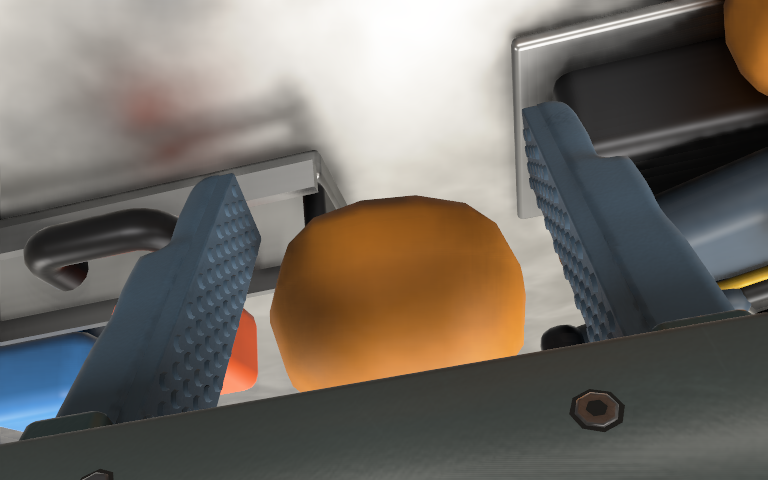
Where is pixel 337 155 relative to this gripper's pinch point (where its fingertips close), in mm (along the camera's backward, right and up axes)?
(-136, -21, 23)

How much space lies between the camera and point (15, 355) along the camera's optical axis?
1.377 ft

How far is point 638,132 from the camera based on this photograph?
230 mm

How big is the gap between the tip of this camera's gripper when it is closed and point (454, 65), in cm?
11.0

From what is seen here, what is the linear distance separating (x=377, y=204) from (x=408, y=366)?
0.041 m

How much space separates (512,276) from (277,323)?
0.188ft

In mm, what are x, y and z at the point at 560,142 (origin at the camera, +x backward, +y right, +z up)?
(-124, 34, 19)

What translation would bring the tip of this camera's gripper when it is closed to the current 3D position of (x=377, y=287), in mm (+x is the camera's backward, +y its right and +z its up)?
(13, -1, -25)

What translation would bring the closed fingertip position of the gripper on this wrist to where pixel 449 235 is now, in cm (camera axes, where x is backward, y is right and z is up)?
(0.5, 1.5, -1.4)

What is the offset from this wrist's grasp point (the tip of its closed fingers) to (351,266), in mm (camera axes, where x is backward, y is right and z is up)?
(10, -7, -21)

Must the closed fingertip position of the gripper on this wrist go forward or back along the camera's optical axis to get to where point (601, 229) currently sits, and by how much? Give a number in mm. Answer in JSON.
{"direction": "back", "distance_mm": 53}

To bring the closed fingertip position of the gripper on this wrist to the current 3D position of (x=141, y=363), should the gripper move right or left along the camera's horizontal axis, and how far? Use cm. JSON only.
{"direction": "left", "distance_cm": 3.8}

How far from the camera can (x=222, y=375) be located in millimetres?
122

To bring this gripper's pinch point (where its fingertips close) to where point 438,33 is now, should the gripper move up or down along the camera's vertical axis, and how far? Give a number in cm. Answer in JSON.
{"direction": "up", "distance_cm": 5.9}

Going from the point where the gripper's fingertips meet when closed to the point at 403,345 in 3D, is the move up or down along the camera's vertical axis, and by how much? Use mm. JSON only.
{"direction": "down", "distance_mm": 38}

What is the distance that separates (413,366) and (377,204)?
41mm

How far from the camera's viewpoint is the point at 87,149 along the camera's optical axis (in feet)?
0.864

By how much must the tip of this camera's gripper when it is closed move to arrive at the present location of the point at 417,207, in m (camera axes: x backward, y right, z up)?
(-0.001, 0.008, -0.007)

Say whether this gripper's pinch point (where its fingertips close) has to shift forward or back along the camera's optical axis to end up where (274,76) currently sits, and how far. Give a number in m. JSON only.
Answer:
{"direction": "forward", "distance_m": 0.087}

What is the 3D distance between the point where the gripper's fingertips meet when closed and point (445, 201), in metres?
0.019
